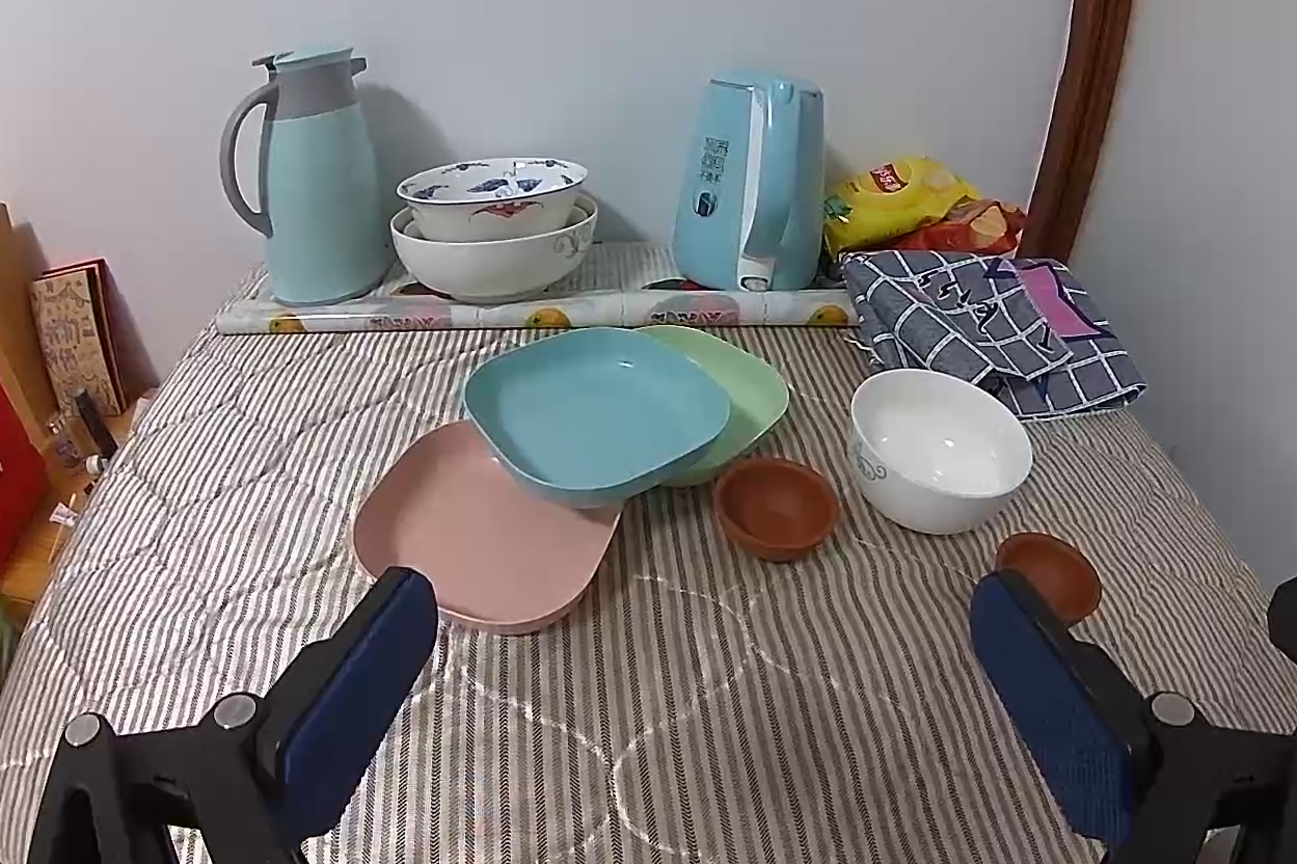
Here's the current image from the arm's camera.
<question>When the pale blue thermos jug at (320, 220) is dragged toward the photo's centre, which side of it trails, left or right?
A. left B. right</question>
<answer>A</answer>
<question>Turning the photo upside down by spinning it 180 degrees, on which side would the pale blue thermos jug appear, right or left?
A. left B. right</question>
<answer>B</answer>
